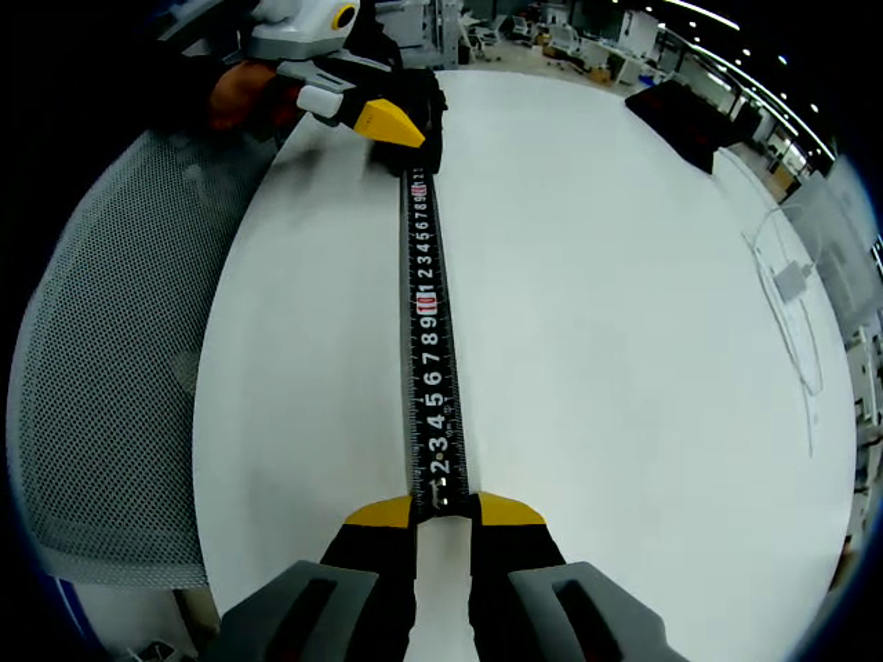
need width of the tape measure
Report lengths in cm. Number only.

2.2

